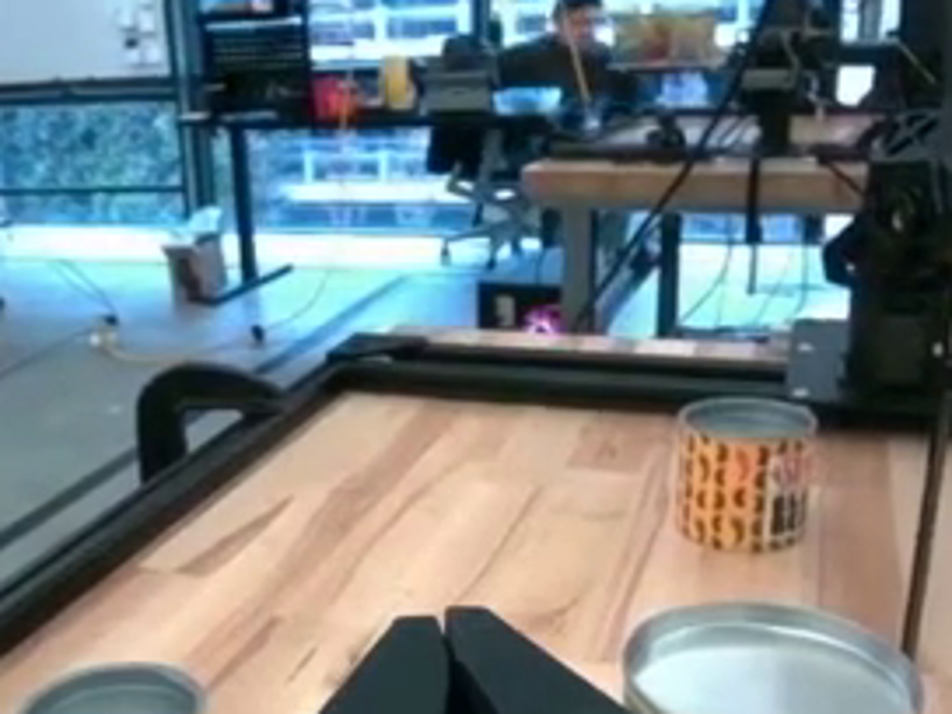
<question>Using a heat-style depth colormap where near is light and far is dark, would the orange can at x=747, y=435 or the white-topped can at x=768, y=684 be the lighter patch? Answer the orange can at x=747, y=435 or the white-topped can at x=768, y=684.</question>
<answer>the white-topped can</answer>
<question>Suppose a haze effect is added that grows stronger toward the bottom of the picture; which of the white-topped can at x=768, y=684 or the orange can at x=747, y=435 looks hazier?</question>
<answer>the white-topped can</answer>
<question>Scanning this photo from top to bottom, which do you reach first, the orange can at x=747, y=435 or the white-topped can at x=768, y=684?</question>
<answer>the orange can</answer>
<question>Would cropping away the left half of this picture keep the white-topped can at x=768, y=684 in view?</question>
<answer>yes</answer>
